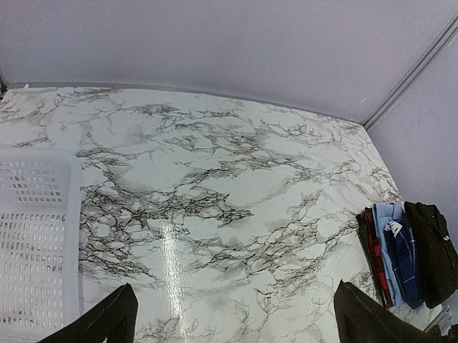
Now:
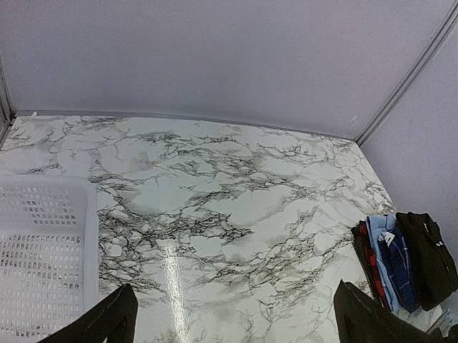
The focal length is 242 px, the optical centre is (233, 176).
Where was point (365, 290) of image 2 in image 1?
[367, 282]
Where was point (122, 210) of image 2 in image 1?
[112, 186]
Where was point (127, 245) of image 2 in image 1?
[115, 225]
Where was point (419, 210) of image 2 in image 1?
[427, 201]
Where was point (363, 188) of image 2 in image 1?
[370, 173]
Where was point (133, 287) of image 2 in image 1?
[121, 272]
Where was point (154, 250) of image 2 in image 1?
[144, 231]
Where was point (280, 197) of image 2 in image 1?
[283, 178]
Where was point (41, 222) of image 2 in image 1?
[25, 199]
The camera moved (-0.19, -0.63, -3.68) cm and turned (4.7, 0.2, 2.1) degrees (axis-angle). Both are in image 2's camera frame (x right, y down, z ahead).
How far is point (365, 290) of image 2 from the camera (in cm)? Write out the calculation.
Same point in image 1: (367, 282)
Lens distortion: too large to triangulate
Estimated depth ≈ 44.4 cm
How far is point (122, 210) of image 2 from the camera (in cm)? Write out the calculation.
Same point in image 1: (112, 186)
Lens distortion: too large to triangulate
Estimated depth ≈ 39.6 cm
